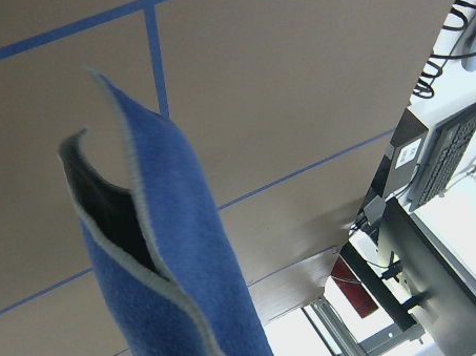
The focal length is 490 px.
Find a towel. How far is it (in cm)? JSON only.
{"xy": [172, 285], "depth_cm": 18.6}
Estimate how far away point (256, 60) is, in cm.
53.2
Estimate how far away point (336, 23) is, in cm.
54.7
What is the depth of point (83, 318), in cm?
83.5
